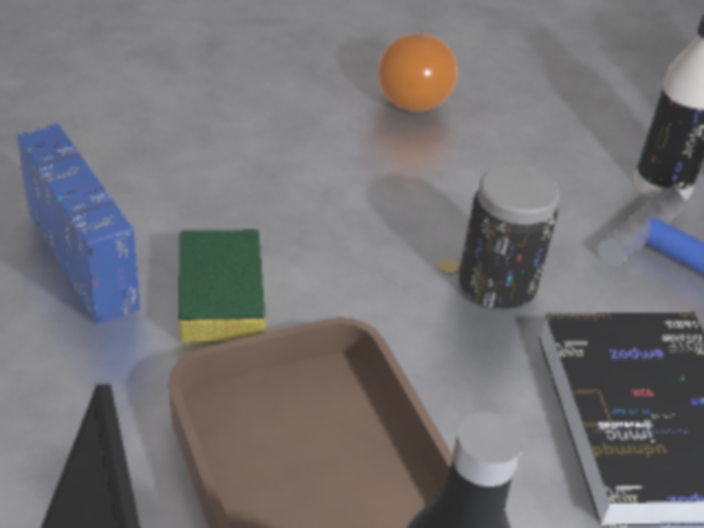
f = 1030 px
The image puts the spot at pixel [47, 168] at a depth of 0.839 metres.
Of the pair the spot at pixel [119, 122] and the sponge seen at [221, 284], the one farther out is the spot at pixel [119, 122].
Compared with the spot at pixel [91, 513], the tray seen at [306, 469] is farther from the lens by 0.233 metres.
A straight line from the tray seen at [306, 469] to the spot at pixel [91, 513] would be 0.254 metres long.
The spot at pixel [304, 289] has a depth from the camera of 0.885 metres.
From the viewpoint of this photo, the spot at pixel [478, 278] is 0.867 metres away.
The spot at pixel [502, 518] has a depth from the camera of 0.515 metres.
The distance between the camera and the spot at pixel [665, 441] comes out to 0.756 metres.
